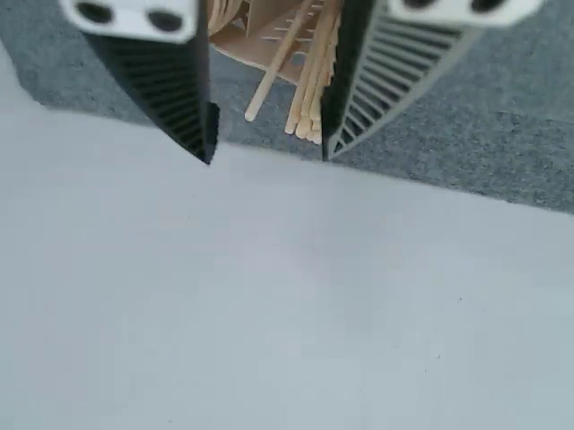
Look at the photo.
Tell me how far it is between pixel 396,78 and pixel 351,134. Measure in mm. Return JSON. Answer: {"value_mm": 26}
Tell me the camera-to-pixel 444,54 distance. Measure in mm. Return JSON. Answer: {"value_mm": 84}
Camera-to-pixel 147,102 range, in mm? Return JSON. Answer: {"value_mm": 98}
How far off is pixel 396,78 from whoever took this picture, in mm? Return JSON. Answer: {"value_mm": 91}
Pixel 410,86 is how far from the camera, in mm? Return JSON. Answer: {"value_mm": 93}
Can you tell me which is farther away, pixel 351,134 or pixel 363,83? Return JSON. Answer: {"value": "pixel 351,134"}
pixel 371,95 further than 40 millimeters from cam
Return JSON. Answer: {"value": true}
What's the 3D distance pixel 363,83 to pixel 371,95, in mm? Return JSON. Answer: {"value_mm": 5}
